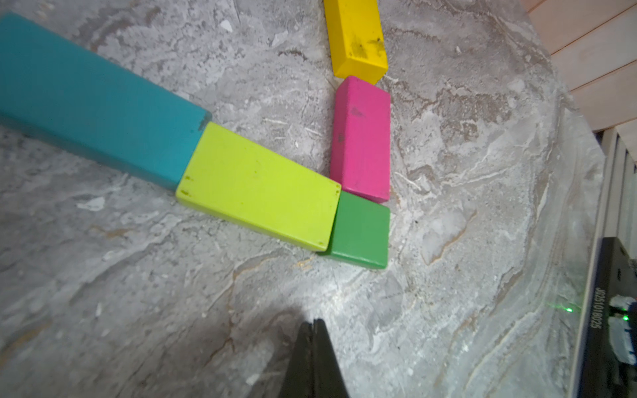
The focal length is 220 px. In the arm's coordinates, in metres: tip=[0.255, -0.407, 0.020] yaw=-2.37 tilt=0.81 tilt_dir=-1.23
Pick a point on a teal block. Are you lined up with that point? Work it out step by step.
Teal block: pixel (74, 100)
Spot straight below the gripper: (309, 327)
Error right in the picture ≈ -0.085 m
Error up in the picture ≈ 0.070 m
Picture right, in the arm's axes = (cos(yaw), sin(yaw)) = (cos(-2.37), sin(-2.37)) = (-0.717, -0.697)
Picture up, in the arm's axes = (-sin(yaw), cos(yaw)) = (0.697, -0.717)
Move = error right × picture right + error up × picture up = -0.085 × (-0.717, -0.697) + 0.070 × (0.697, -0.717) = (0.110, 0.009) m
Target = tip + move = (0.255, -0.407) + (0.110, 0.009) = (0.365, -0.398) m
Length of the move = √(0.110² + 0.009²) = 0.110 m
Lined up (within 0.02 m)? 0.110 ≥ 0.02, so no
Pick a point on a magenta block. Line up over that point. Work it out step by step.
Magenta block: pixel (359, 167)
Spot straight below the gripper: (309, 327)
Error right in the picture ≈ 0.018 m
Error up in the picture ≈ 0.067 m
Picture right, in the arm's axes = (cos(yaw), sin(yaw)) = (cos(-2.37), sin(-2.37)) = (-0.717, -0.697)
Picture up, in the arm's axes = (-sin(yaw), cos(yaw)) = (0.697, -0.717)
Move = error right × picture right + error up × picture up = 0.018 × (-0.717, -0.697) + 0.067 × (0.697, -0.717) = (0.034, -0.061) m
Target = tip + move = (0.255, -0.407) + (0.034, -0.061) = (0.289, -0.468) m
Length of the move = √(0.034² + (-0.061)²) = 0.070 m
Lined up before the move (within 0.02 m)? 0.070 ≥ 0.02, so no
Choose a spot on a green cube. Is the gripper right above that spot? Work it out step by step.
Green cube: pixel (359, 239)
Spot straight below the gripper: (309, 327)
Error right in the picture ≈ 0.017 m
Error up in the picture ≈ 0.035 m
Picture right, in the arm's axes = (cos(yaw), sin(yaw)) = (cos(-2.37), sin(-2.37)) = (-0.717, -0.697)
Picture up, in the arm's axes = (-sin(yaw), cos(yaw)) = (0.697, -0.717)
Move = error right × picture right + error up × picture up = 0.017 × (-0.717, -0.697) + 0.035 × (0.697, -0.717) = (0.012, -0.037) m
Target = tip + move = (0.255, -0.407) + (0.012, -0.037) = (0.267, -0.444) m
Length of the move = √(0.012² + (-0.037)²) = 0.039 m
Lined up (within 0.02 m)? 0.039 ≥ 0.02, so no
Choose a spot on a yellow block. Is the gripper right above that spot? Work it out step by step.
Yellow block: pixel (240, 183)
Spot straight below the gripper: (309, 327)
Error right in the picture ≈ -0.035 m
Error up in the picture ≈ 0.053 m
Picture right, in the arm's axes = (cos(yaw), sin(yaw)) = (cos(-2.37), sin(-2.37)) = (-0.717, -0.697)
Picture up, in the arm's axes = (-sin(yaw), cos(yaw)) = (0.697, -0.717)
Move = error right × picture right + error up × picture up = -0.035 × (-0.717, -0.697) + 0.053 × (0.697, -0.717) = (0.062, -0.014) m
Target = tip + move = (0.255, -0.407) + (0.062, -0.014) = (0.317, -0.421) m
Length of the move = √(0.062² + (-0.014)²) = 0.064 m
Lined up (within 0.02 m)? 0.064 ≥ 0.02, so no
